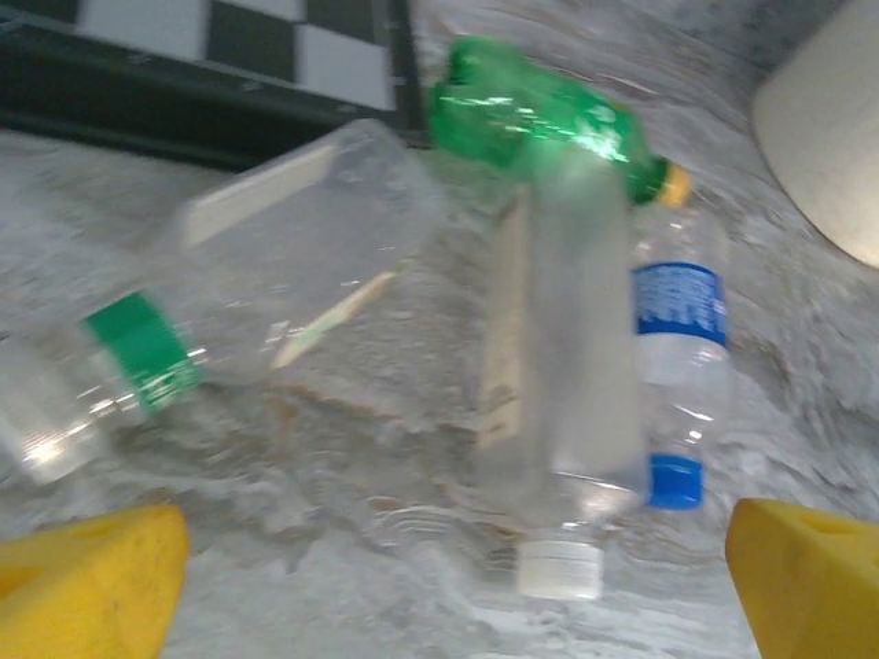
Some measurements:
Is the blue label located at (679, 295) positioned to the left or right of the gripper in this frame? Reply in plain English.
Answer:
To reach the blue label located at (679, 295), the hand has to go right.
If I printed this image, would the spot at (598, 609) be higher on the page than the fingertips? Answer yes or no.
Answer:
No.
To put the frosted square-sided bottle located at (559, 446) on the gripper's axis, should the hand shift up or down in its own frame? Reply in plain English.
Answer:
In gripper coordinates, the vertical direction toward the frosted square-sided bottle located at (559, 446) is down.
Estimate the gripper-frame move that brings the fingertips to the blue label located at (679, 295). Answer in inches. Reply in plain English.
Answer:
Using the gripper's own axes, the move from the fingertips to the blue label located at (679, 295) is 4.3 in right, 1.0 in down and 6.8 in forward.
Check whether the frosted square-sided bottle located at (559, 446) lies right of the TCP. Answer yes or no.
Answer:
Yes.
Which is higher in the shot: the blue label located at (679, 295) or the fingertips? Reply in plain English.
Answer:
In the shot, the blue label located at (679, 295) appears higher than the fingertips.
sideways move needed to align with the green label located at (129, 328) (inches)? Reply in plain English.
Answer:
For the fingers to line up with the green label located at (129, 328), the hand should shift 3.6 in left.
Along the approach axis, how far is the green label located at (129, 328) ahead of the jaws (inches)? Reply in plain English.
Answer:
Projected onto the approach axis, the distance from the fingertips to the green label located at (129, 328) comes to 2.7 in.
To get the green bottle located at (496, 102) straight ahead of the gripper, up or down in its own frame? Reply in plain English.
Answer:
To aim directly at the green bottle located at (496, 102), the end effector must shift, in its own frame, up.
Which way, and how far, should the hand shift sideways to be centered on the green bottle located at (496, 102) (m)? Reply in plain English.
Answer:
The left/right displacement of the green bottle located at (496, 102) relative to the tool tip is 0.021 m right.
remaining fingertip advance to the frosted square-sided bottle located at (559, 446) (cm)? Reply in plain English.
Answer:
The approach depth from the fingertips to the frosted square-sided bottle located at (559, 446) is about 8.8 cm.
